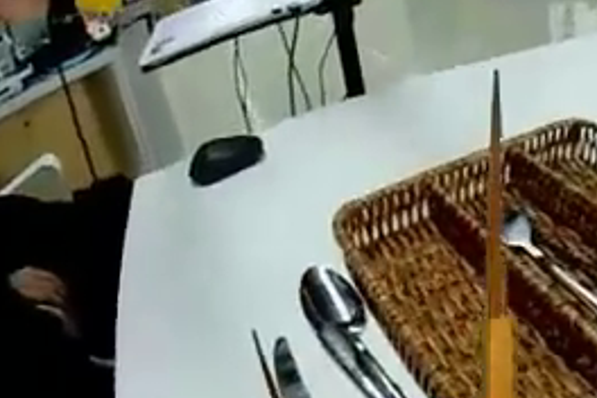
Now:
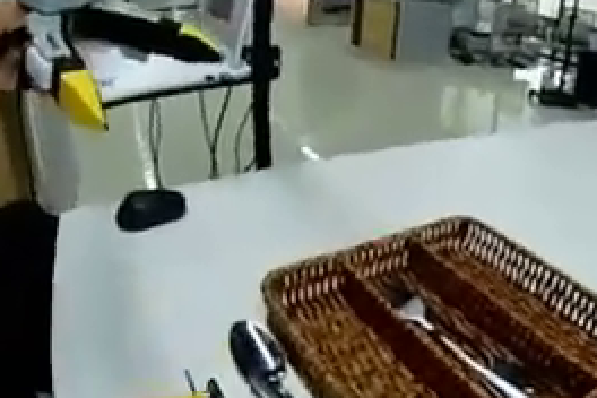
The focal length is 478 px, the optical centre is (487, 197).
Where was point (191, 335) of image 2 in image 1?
[265, 290]
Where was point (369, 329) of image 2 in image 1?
[464, 261]
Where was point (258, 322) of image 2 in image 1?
[334, 265]
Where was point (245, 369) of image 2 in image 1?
[318, 324]
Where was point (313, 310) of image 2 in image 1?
[399, 245]
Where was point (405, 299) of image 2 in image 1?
[508, 221]
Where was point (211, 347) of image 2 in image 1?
[284, 300]
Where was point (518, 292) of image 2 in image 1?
out of view
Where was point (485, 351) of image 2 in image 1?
out of view
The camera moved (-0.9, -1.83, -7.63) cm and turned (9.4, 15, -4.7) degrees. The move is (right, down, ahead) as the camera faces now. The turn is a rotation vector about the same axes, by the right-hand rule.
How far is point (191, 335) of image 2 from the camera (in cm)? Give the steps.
Match in image 1: (265, 290)
Lens distortion: too large to triangulate
Estimated depth ≈ 36.1 cm
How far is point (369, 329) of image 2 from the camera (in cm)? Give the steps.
Match in image 1: (464, 261)
Lens distortion: too large to triangulate
Estimated depth ≈ 41.5 cm
